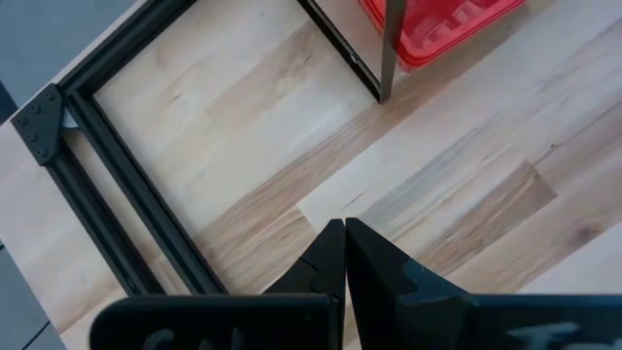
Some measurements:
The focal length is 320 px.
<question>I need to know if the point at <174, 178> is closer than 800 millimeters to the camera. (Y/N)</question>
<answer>Y.</answer>
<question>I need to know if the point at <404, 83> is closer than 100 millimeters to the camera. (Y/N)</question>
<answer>N.</answer>
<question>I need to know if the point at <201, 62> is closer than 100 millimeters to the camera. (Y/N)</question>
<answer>N.</answer>
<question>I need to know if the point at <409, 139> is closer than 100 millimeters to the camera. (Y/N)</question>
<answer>N.</answer>
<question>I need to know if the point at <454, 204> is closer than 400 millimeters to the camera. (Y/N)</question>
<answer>Y.</answer>
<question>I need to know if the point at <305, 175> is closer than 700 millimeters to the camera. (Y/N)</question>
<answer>Y.</answer>
